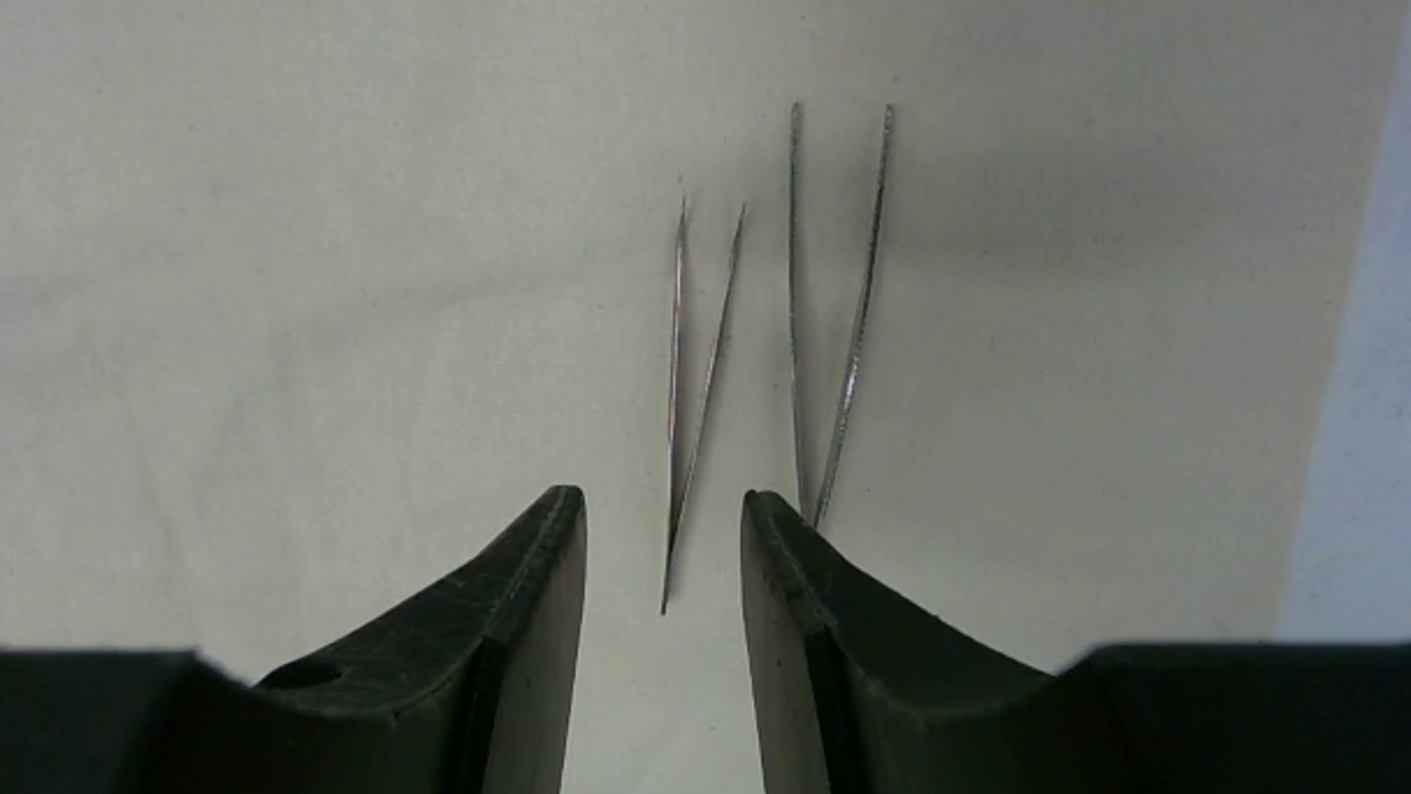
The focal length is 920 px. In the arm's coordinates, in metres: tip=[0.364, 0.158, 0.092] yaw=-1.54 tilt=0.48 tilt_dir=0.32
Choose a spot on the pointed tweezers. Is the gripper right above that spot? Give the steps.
Pointed tweezers: pixel (681, 237)
Going straight down, the gripper lands at: (702, 320)
Error right in the image: about -0.005 m
Error up in the image: about 0.020 m
Image right, in the arm's axes = (cos(yaw), sin(yaw)) = (cos(-1.54), sin(-1.54)) = (0.031, -1.000)
Image up, in the arm's axes = (-sin(yaw), cos(yaw)) = (1.000, 0.031)
Move = error right * image right + error up * image up = -0.005 * (0.031, -1.000) + 0.020 * (1.000, 0.031) = (0.020, 0.006) m
Target = tip + move = (0.364, 0.158) + (0.020, 0.006) = (0.384, 0.164) m
Distance to move = sqrt(0.020^2 + 0.006^2) = 0.021 m
Lined up (within 0.02 m)? 0.021 >= 0.02, so no
